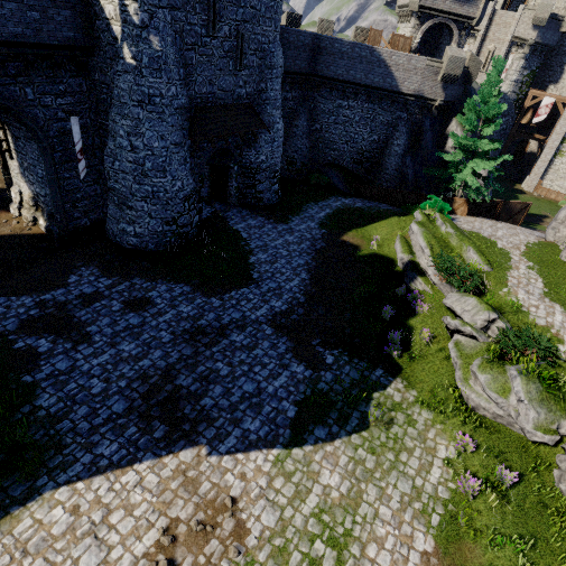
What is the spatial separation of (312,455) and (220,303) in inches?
303

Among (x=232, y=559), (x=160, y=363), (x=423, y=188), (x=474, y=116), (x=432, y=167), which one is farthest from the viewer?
(x=423, y=188)

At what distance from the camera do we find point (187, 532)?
908 centimetres

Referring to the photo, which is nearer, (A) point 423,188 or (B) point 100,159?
(B) point 100,159

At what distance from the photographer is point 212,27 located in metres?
16.2

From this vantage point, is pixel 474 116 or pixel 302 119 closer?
pixel 474 116

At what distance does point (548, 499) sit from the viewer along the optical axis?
1003 cm

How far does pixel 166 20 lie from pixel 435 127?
22237 millimetres

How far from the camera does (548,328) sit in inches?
543

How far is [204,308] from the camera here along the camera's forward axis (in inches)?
622

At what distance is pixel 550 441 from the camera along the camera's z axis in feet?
33.9

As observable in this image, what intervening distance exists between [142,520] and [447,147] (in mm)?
30419

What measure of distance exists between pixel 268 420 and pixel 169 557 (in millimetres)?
4000

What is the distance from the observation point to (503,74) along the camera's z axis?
36.8m

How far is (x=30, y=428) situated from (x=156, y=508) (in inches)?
178

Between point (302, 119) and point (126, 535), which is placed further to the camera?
point (302, 119)

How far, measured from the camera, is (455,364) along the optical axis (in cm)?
1328

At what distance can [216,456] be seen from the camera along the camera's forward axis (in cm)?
1053

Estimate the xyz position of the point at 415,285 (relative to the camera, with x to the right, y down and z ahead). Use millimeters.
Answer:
(6861, 56, 18005)

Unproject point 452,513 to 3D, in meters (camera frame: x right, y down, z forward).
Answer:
(4.70, 6.31, 9.97)

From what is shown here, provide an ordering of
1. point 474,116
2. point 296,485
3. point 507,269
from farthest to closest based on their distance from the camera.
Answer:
point 474,116 → point 507,269 → point 296,485

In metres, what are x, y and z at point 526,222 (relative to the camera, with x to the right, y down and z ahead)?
(22.56, -5.66, 31.16)

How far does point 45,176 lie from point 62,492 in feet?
45.7
